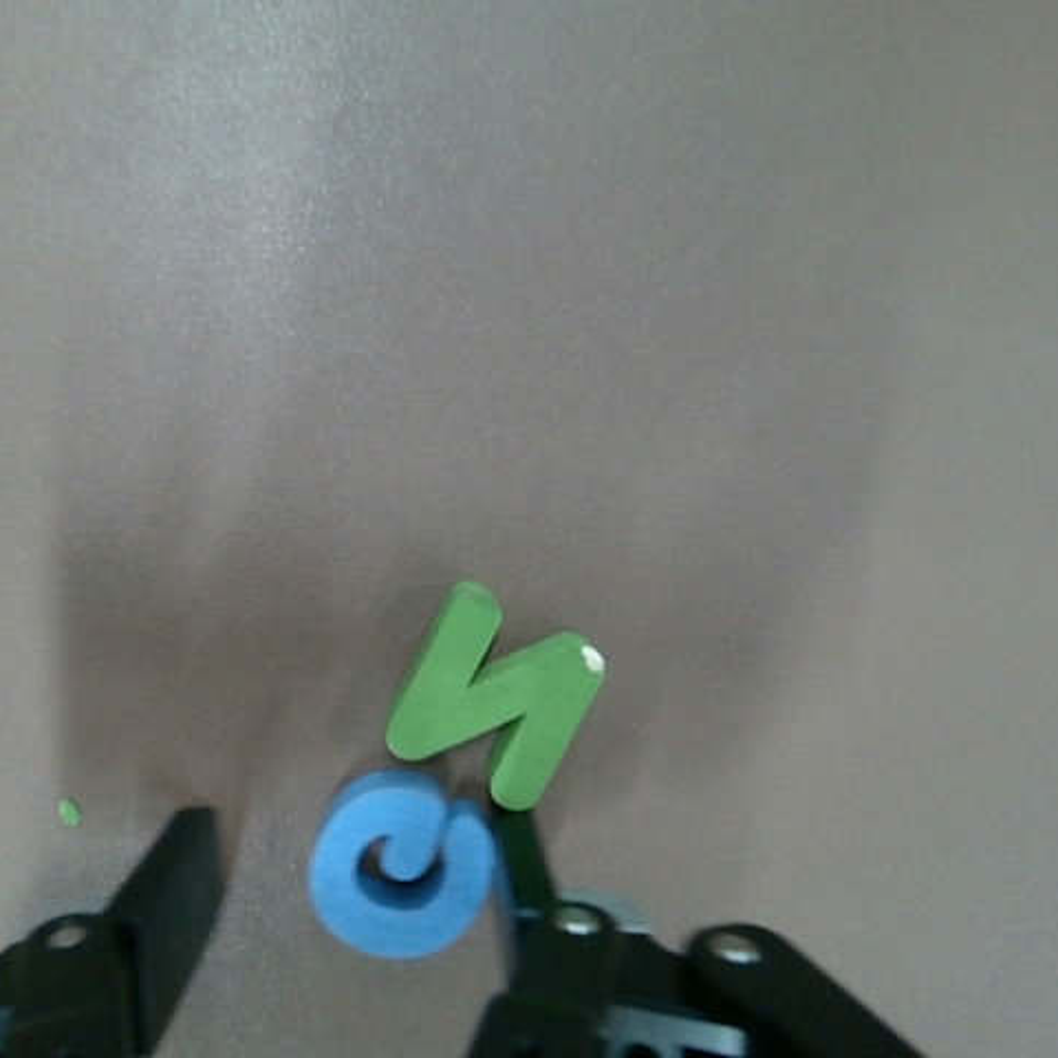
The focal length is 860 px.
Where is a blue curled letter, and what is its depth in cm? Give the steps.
Pixel: (406, 909)
Edges: (361, 948), (441, 788)
Size in pixels = sqrt((441 - 361)**2 + (948 - 788)**2) = 179 px
Physical size ~ 3.1 cm
Distance = focal length * physical size / size in pixels = 860 * 3.1 / 179 = 14.9 cm
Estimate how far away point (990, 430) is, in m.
0.153
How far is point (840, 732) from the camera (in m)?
0.157
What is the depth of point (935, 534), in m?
0.154
